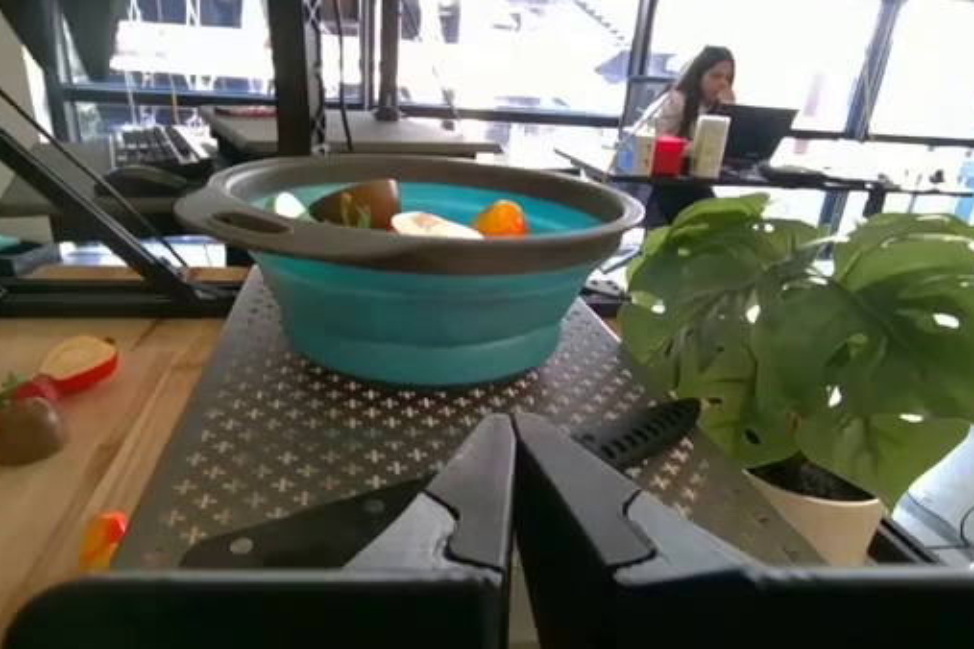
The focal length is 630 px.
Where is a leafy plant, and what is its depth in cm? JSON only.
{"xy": [842, 360], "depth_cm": 25.1}
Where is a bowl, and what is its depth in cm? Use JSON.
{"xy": [412, 310], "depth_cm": 23.7}
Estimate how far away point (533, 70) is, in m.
3.458
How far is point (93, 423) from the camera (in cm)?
48.0
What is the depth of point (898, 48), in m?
3.755
